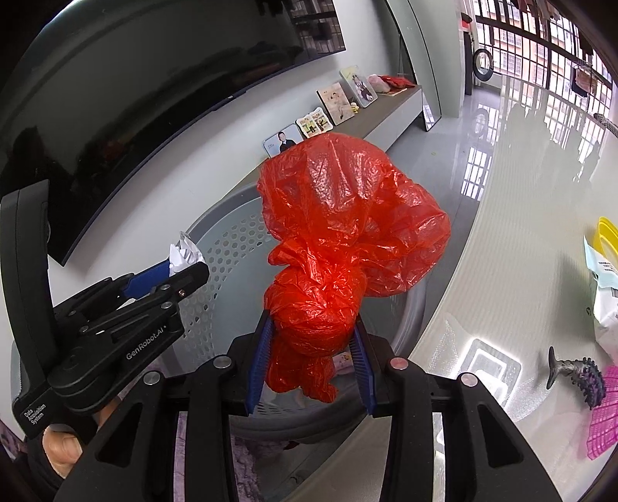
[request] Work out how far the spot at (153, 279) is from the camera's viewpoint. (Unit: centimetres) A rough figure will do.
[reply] approx. 16 cm
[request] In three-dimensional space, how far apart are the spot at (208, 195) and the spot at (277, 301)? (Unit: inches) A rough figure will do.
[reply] approx. 32 in
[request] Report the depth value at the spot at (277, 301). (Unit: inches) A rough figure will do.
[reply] approx. 4 in
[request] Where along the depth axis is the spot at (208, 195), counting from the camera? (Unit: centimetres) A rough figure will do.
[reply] approx. 79 cm
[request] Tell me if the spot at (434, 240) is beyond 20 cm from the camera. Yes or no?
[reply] no
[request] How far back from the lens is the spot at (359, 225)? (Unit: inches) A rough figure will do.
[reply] approx. 4 in
